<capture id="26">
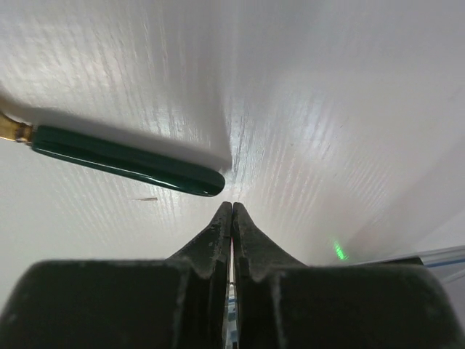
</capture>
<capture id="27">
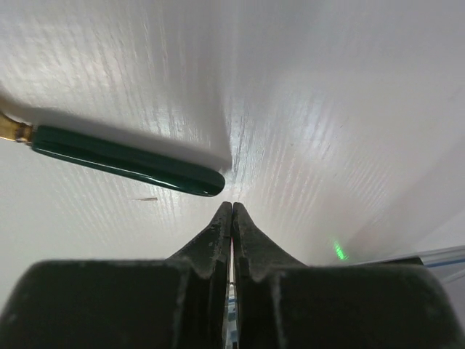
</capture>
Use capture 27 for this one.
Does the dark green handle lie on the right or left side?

Left.

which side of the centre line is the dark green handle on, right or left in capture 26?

Left.

